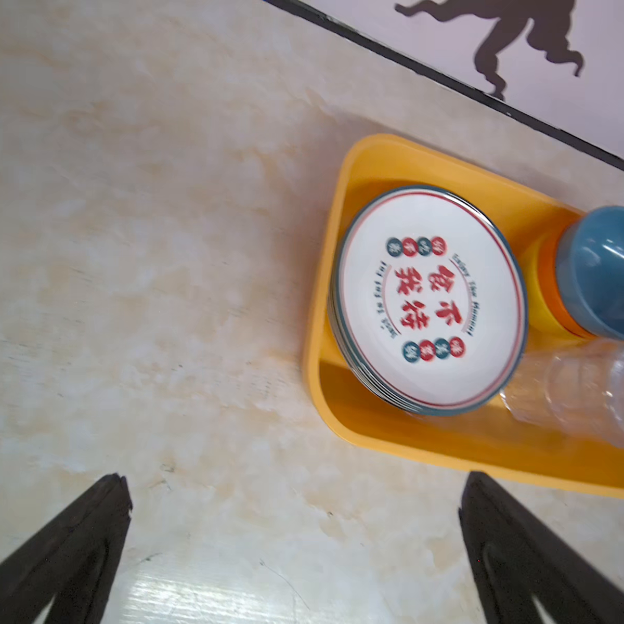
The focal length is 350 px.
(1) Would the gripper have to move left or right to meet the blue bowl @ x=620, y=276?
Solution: Right
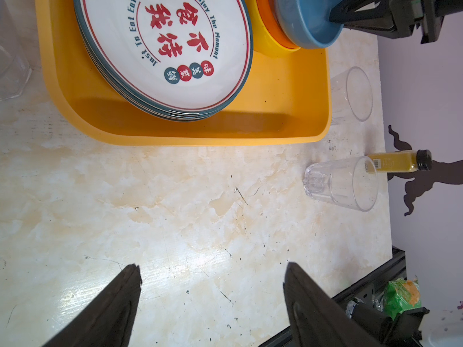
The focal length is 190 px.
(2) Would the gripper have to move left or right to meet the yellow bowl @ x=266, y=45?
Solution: Right
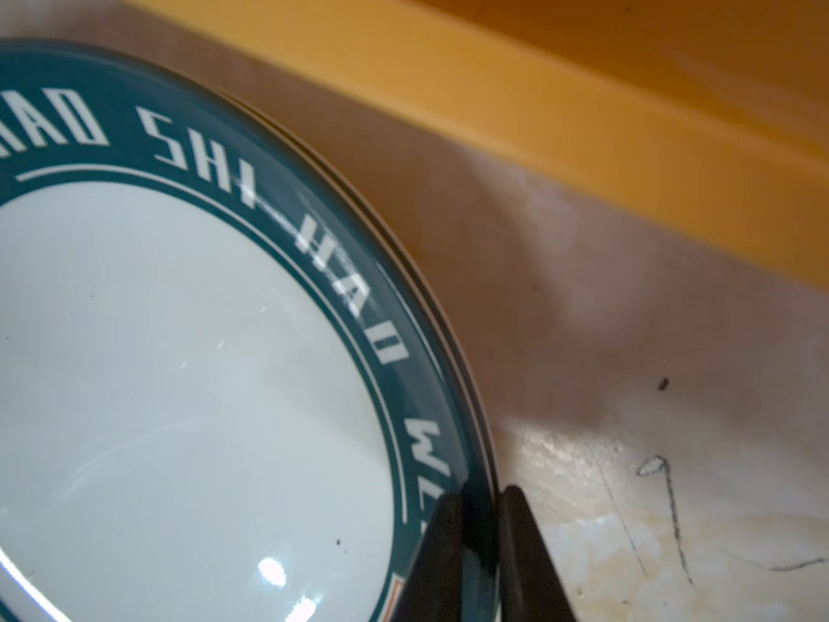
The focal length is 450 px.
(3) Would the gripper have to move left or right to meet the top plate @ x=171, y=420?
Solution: Left
